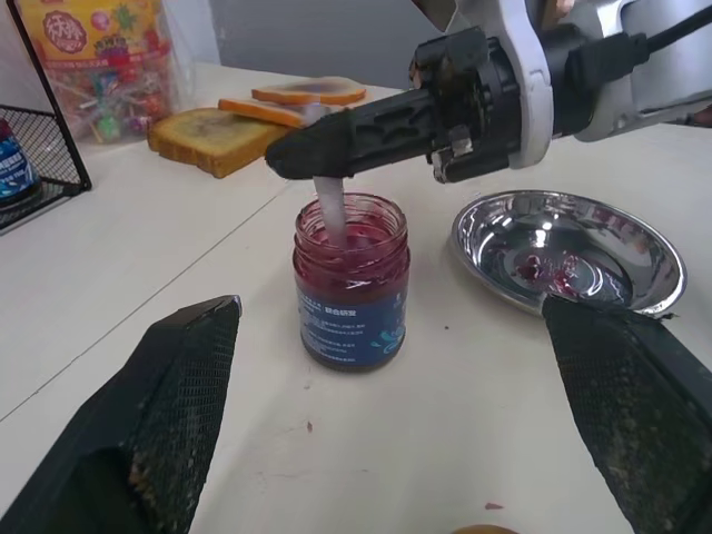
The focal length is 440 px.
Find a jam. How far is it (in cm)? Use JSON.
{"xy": [350, 278], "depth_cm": 19.6}
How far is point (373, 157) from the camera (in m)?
0.178
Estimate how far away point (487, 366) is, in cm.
23.7
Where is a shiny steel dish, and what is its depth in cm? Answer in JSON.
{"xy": [579, 261], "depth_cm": 30.0}
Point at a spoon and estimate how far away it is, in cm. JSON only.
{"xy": [330, 205], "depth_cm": 19.5}
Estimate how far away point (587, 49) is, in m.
0.157
